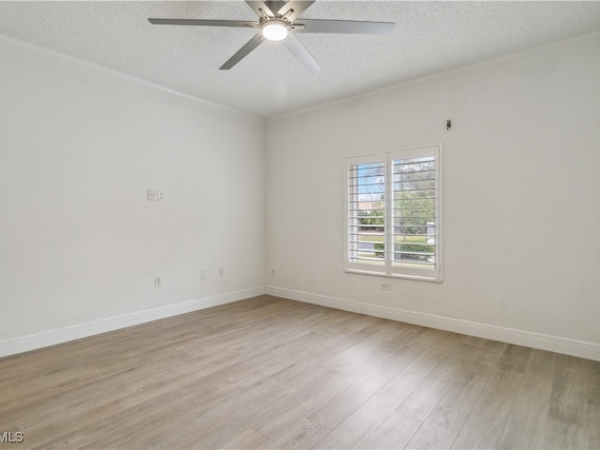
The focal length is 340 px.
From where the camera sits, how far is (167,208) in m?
4.14

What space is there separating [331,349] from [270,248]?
2.51 metres

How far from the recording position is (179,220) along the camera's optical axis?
4.29 metres

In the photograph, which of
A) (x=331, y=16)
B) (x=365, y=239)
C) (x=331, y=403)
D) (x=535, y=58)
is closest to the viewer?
(x=331, y=403)

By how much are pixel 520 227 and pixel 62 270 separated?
14.6 feet

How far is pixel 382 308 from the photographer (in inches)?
165

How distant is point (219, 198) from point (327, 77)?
7.12 feet

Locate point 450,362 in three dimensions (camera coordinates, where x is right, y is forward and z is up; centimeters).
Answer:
(127, 291, -116)

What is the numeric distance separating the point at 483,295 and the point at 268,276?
3.08m

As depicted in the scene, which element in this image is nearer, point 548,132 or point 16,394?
point 16,394

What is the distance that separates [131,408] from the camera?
211cm

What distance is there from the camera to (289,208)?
517 cm

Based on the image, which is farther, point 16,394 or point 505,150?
point 505,150

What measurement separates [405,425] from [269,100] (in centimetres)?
397

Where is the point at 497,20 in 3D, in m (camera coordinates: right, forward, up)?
(1.58, 2.77, 1.64)

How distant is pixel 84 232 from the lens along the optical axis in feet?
11.2

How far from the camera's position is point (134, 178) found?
3813 mm

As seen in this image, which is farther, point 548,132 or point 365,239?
point 365,239

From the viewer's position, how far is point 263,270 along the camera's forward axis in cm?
548

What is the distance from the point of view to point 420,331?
146 inches

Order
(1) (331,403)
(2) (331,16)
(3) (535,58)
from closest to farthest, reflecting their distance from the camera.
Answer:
(1) (331,403), (2) (331,16), (3) (535,58)

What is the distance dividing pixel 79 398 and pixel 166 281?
1985mm

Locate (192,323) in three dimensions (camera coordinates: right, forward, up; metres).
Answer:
(-1.26, 3.91, -1.14)
